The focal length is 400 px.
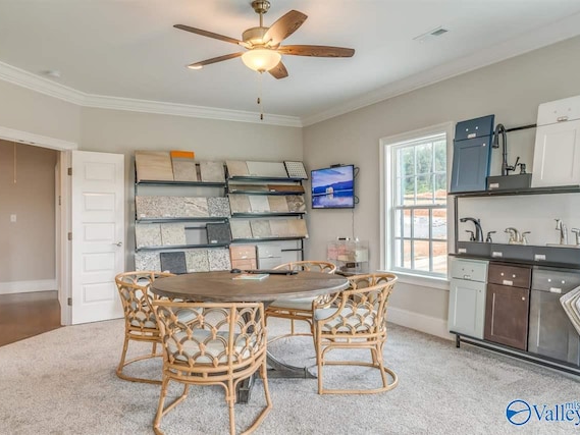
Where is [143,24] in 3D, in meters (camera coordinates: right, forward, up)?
(-1.16, 3.12, 1.53)

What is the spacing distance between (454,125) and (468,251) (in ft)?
4.21

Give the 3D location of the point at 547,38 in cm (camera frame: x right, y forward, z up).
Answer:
(210, 332, 146)

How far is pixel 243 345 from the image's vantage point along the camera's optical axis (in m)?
2.32

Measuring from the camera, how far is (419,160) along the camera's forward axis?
15.0 feet

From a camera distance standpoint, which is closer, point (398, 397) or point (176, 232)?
point (398, 397)

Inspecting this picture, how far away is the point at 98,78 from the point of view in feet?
14.1

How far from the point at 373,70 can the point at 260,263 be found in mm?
2973

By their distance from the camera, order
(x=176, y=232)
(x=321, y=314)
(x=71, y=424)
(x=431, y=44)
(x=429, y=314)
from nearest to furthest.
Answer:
(x=71, y=424)
(x=321, y=314)
(x=431, y=44)
(x=429, y=314)
(x=176, y=232)

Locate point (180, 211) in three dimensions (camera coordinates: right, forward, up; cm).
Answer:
(-143, 519, 8)

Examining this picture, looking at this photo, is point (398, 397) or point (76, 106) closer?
point (398, 397)

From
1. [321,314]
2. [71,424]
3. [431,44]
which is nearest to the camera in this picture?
[71,424]

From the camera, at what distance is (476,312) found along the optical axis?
359cm

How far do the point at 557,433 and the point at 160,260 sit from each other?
4213mm

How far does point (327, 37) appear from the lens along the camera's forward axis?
135 inches

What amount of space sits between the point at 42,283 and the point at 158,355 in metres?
4.73

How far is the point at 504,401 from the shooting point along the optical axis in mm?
2696

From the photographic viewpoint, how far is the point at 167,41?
3.43 m

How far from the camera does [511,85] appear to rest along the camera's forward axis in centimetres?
361

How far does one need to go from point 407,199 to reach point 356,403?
107 inches

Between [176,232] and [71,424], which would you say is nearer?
[71,424]

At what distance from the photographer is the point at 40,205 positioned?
271 inches

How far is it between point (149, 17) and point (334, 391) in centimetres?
307
